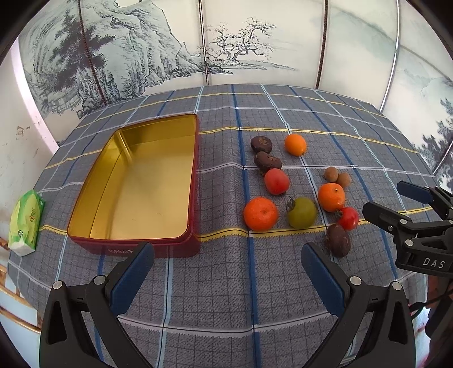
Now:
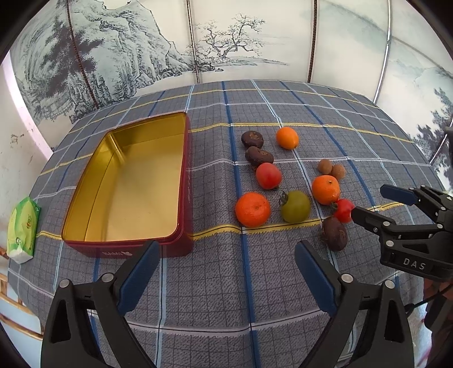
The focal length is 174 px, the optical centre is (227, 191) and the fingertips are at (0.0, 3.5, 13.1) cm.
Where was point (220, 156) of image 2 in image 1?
[229, 159]
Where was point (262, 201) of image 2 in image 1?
[270, 206]
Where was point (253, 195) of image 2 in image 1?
[261, 200]
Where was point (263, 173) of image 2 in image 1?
[271, 179]
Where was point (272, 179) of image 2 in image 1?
[280, 185]
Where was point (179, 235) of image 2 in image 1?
[188, 236]
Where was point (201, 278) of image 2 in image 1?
[207, 279]
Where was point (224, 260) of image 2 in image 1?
[231, 262]
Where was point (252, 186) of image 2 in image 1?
[260, 191]
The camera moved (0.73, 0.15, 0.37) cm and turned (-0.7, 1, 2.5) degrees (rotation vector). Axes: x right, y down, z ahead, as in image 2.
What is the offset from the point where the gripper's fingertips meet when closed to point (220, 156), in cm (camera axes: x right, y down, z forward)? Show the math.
In image 1: (229, 159)
Lens distortion: small
With the camera's turn undone = (229, 159) rotated by (0.7, -1, -2.5) degrees = (225, 157)
Shift in x = 225 - 220 = 5 px, too small to triangulate
Depth ≈ 26.2 cm
Right of the camera = (x - centre x) * depth / focal length = (220 - 227) * 26.2 / 174 = -1.1 cm
Down from the camera = (y - centre y) * depth / focal length = (156 - 191) * 26.2 / 174 = -5.3 cm
From the fingertips = (right, down, depth) - fingertips = (-1.1, -5.3, 26.2) - (0.0, 3.5, 13.1) = (-1.1, -8.8, 13.1) cm
Is that point where the fingertips would close? no
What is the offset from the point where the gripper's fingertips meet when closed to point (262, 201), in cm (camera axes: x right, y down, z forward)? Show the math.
In image 1: (270, 206)
Lens distortion: small
With the camera's turn undone = (270, 206) rotated by (0.7, -1, -2.5) degrees = (267, 202)
Shift in x = 267 - 262 = 5 px, too small to triangulate
Depth ≈ 18.5 cm
Right of the camera = (x - centre x) * depth / focal length = (262 - 227) * 18.5 / 174 = 3.7 cm
Down from the camera = (y - centre y) * depth / focal length = (201 - 191) * 18.5 / 174 = 1.1 cm
From the fingertips = (right, down, depth) - fingertips = (3.7, 1.1, 18.5) - (0.0, 3.5, 13.1) = (3.7, -2.4, 5.4) cm
Is that point where the fingertips would close? no
